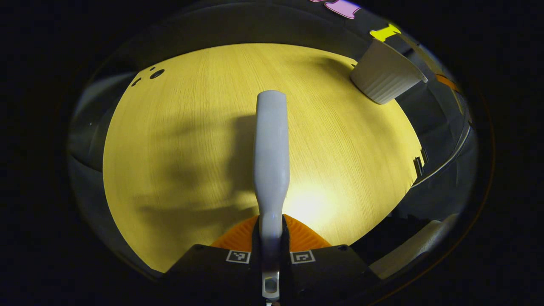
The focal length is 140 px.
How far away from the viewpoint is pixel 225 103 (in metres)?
0.19

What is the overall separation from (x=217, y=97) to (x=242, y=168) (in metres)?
0.14

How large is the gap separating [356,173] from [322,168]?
0.234 feet

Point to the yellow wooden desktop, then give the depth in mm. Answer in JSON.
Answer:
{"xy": [179, 140], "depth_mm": 163}

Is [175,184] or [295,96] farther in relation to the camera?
[295,96]

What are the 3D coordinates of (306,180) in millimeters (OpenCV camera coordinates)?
(47, 38, 181)

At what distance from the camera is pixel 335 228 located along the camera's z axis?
0.17m

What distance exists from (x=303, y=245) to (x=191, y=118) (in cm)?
22.5

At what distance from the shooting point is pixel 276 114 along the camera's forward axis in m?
0.12

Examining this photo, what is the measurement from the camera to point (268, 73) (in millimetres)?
235

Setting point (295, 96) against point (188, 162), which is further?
point (295, 96)

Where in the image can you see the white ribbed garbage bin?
(384,76)

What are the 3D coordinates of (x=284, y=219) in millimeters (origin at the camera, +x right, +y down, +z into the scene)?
(12, 68, 117)

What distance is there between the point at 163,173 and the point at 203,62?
29.1cm

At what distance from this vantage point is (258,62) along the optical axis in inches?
9.65

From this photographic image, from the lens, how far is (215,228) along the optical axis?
0.462 ft

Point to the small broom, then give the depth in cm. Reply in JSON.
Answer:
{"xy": [271, 148], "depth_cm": 10.7}

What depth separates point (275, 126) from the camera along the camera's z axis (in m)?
0.11

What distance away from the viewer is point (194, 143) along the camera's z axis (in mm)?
167

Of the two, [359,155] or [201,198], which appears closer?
[201,198]
